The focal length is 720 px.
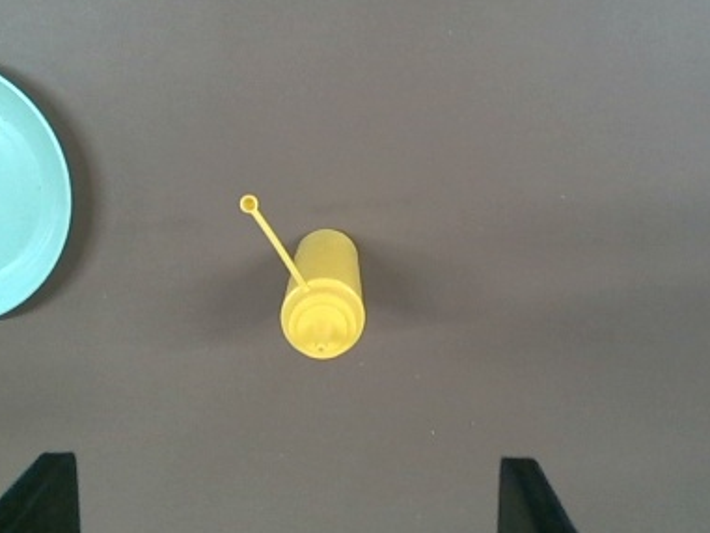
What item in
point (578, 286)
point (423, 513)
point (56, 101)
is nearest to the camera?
point (56, 101)

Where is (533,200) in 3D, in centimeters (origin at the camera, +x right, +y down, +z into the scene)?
(13.3, -5.0, 53.9)

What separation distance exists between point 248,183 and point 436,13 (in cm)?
18.3

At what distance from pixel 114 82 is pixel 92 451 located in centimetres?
29.2

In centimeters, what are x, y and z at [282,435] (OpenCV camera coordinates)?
(-5.8, 13.3, 58.4)

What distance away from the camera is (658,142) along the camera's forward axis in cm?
53.1

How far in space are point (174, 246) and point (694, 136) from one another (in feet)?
1.299

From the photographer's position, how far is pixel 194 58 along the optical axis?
19.95 inches

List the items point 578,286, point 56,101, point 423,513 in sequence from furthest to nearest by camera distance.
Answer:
point 423,513 → point 578,286 → point 56,101

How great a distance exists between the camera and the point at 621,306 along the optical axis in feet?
1.845

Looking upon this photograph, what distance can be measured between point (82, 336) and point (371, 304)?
22.5 centimetres

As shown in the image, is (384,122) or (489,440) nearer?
(384,122)

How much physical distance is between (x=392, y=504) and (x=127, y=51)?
409 mm

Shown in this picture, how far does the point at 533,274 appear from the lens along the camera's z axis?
21.81 inches

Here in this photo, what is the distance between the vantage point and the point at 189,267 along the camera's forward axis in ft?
1.794

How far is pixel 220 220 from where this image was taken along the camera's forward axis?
538 mm

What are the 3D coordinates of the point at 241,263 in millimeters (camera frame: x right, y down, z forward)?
(-86, -3, 547)

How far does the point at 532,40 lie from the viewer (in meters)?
0.509

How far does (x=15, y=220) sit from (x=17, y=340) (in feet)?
0.318

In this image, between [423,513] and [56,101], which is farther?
[423,513]

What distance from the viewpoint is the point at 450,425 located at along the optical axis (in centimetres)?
58.4

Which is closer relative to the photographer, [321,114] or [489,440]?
[321,114]

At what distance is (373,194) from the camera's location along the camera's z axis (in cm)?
53.5
